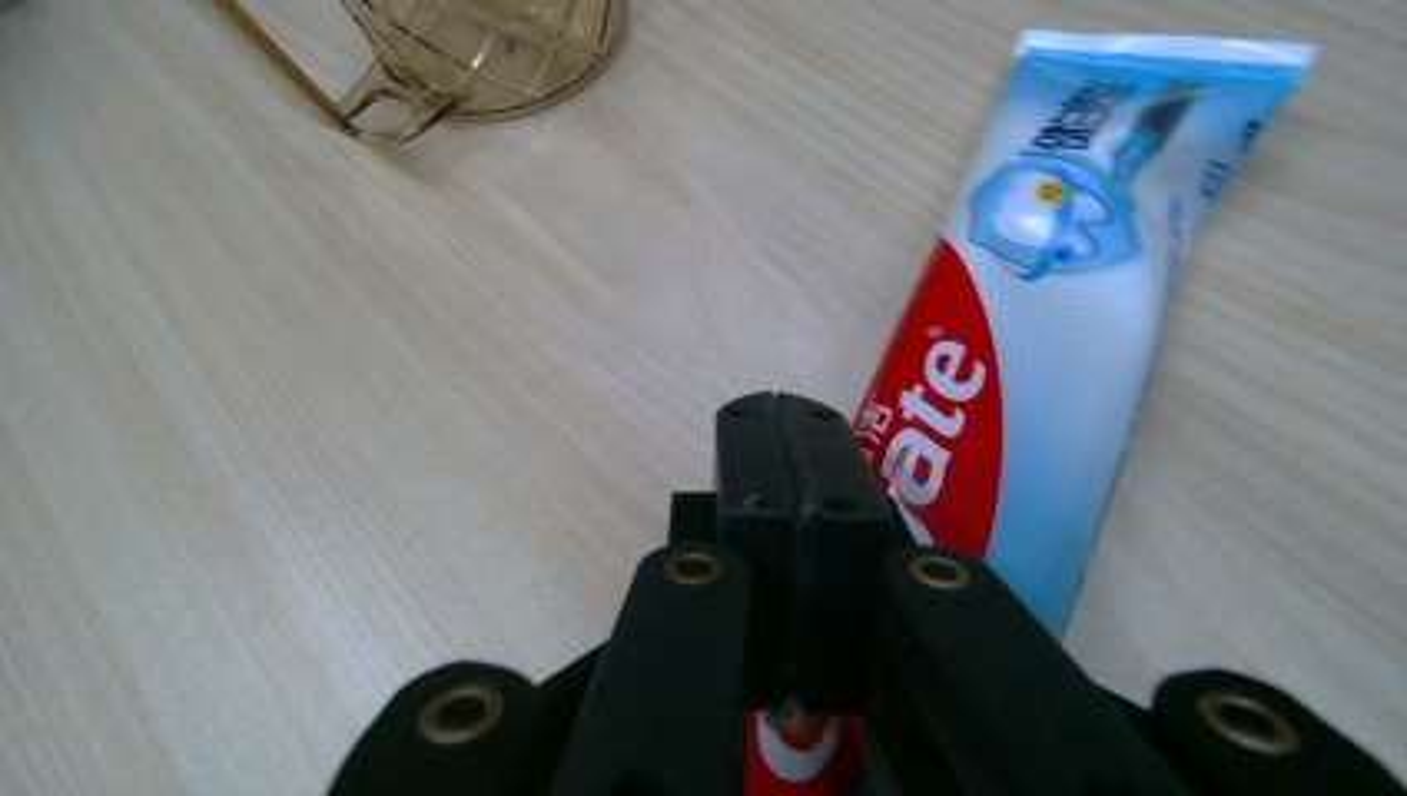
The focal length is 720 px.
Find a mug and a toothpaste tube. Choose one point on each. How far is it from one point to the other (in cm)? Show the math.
Mug: pixel (482, 41), depth ≈ 17.7 cm
Toothpaste tube: pixel (1063, 300), depth ≈ 12.3 cm
Gap in the image plane ≈ 13.6 cm
Depth gap = 17.7 - 12.3 = 5.4 cm
Distance = sqrt(gap in the image plane^2 + depth gap^2) = sqrt(13.6^2 + 5.4^2) = 14.6 cm
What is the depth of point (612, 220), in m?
0.176
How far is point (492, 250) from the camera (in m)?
0.177
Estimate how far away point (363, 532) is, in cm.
14.7
